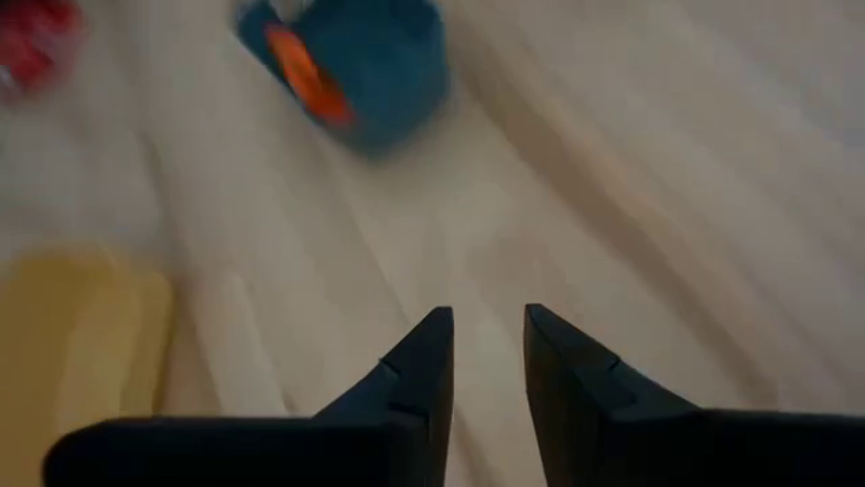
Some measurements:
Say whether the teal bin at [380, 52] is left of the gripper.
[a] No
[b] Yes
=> [b] Yes
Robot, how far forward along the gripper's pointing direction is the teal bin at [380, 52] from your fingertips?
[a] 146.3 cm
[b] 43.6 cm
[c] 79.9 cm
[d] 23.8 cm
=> [d] 23.8 cm
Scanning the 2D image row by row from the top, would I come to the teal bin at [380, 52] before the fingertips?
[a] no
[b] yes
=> [b] yes
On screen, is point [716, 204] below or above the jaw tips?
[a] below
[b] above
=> [b] above
